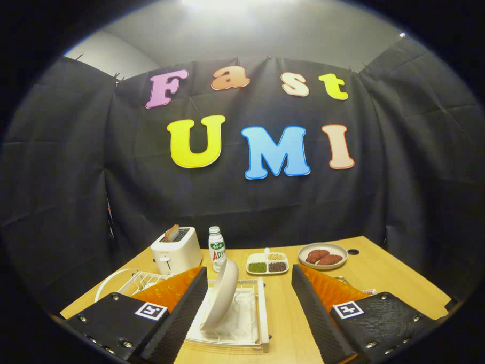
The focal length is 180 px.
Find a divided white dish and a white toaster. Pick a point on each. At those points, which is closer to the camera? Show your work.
Divided white dish: at (267, 263), depth: about 57.0 cm
White toaster: at (175, 250), depth: about 47.0 cm
Comparison: 47.0 < 57.0
Closer: white toaster
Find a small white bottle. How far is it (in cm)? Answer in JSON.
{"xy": [216, 247], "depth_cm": 54.4}
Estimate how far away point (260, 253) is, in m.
0.655
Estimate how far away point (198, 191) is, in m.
0.848
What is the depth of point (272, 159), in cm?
86.9
